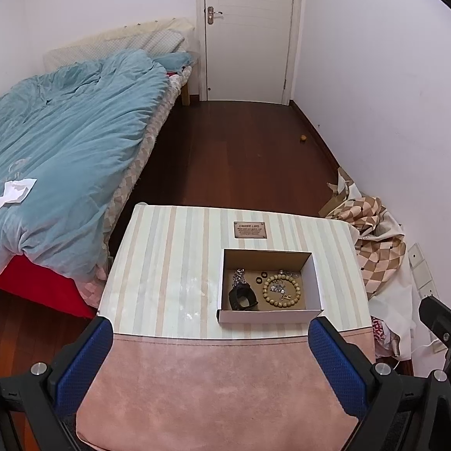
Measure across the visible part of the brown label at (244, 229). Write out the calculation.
Physical span ≈ 7.4 cm
Opposite edges: (234, 229), (265, 229)
Span in pixels = 265 - 234 = 31 px
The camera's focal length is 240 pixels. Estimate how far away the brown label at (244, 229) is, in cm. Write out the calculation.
Distance = focal length * physical span / span in pixels = 240 * 7.4 / 31 = 57.3 cm
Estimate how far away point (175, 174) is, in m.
1.370
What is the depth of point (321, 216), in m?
1.024
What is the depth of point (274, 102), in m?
2.082
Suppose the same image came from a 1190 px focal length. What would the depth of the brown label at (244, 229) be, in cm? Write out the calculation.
Distance = focal length * physical span / span in pixels = 1190 * 7.4 / 31 = 284.1 cm
